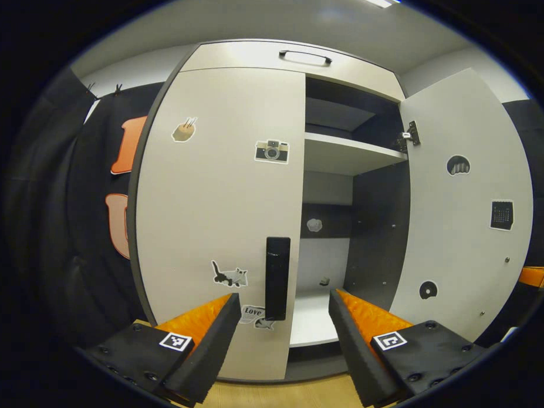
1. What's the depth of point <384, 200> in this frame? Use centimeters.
40.7
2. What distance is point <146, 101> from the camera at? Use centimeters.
62.2
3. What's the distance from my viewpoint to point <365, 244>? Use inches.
19.0
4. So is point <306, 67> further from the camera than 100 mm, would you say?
Yes.
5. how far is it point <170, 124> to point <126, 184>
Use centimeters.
59.0
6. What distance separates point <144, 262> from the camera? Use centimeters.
23.7
